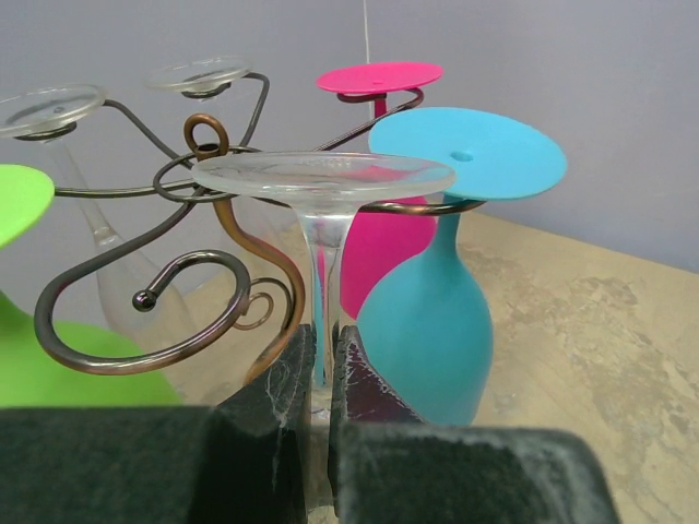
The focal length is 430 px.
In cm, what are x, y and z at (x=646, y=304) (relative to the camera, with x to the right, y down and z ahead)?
(38.4, 5.0, 55.4)

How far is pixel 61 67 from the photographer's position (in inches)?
17.24

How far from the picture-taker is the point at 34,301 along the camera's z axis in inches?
19.00

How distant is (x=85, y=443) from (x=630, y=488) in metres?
0.474

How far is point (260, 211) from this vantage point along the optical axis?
0.717 meters

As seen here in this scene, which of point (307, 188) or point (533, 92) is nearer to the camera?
point (307, 188)

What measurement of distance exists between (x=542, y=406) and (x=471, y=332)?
1.032ft

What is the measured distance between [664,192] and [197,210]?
2.224 feet

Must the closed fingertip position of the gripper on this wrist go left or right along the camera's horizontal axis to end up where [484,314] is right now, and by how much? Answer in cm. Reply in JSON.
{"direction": "right", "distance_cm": 7.0}

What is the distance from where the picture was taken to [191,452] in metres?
0.032

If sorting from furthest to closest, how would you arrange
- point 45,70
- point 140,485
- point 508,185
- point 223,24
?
point 223,24
point 45,70
point 508,185
point 140,485

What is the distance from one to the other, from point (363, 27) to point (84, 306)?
25.54 inches

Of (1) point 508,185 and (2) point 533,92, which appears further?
(2) point 533,92

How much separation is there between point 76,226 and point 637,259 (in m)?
0.765

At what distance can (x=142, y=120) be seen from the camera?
0.518 m

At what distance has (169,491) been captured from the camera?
30 mm

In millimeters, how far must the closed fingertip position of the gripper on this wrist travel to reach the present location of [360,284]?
161

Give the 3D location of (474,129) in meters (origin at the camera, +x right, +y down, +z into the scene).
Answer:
(0.051, -0.059, 0.182)

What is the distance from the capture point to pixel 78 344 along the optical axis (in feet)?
0.620

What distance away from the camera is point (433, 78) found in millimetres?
237

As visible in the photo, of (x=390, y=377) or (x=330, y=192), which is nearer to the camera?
(x=330, y=192)

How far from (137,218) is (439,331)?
490mm

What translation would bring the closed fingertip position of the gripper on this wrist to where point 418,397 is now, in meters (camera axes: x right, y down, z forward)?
(0.038, 0.038, 0.052)

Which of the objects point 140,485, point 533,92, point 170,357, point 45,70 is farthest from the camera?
point 533,92

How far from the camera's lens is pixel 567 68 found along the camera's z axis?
604 mm

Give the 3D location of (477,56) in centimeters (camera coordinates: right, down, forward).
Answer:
(19.7, -33.6, 67.5)

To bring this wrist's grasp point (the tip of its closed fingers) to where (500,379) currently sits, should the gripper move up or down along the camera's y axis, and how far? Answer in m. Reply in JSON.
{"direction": "down", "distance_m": 0.104}
